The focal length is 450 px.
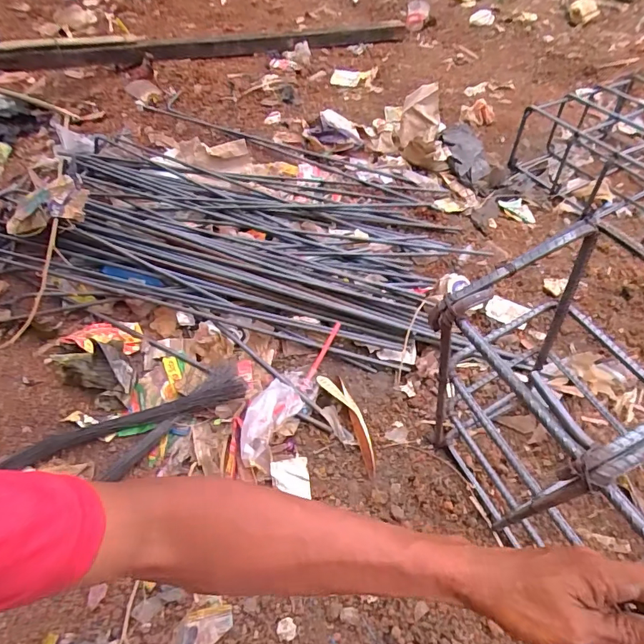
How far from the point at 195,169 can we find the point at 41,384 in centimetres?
58.6

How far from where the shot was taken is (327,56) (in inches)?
63.87

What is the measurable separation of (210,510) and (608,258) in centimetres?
87.9

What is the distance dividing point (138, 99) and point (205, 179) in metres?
0.49

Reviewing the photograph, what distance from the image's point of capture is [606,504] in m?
0.61

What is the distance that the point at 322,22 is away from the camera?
1950 mm

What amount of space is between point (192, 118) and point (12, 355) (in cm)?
78.8

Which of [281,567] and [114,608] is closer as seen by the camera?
[281,567]

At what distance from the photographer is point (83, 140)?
1138 millimetres

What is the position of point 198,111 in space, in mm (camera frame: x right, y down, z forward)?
(-348, -594, 1279)

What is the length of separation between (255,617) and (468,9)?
94.92 inches

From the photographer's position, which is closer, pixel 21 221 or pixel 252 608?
pixel 252 608

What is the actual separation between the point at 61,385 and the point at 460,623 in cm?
64.7

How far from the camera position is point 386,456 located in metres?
0.65

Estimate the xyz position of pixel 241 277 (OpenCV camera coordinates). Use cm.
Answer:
(-14.7, -8.2, 83.5)

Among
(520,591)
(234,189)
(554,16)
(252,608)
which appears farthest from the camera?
(554,16)

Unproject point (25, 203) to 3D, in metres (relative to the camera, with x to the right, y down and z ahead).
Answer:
(-0.554, -0.223, 0.865)

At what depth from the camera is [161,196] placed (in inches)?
39.65

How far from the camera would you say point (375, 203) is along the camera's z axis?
97.5cm

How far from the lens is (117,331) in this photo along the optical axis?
0.80 m

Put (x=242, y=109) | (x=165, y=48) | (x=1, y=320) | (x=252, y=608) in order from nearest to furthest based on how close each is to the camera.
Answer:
(x=252, y=608)
(x=1, y=320)
(x=242, y=109)
(x=165, y=48)

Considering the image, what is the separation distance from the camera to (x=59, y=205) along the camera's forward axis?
32.90 inches

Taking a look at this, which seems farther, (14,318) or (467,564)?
(14,318)
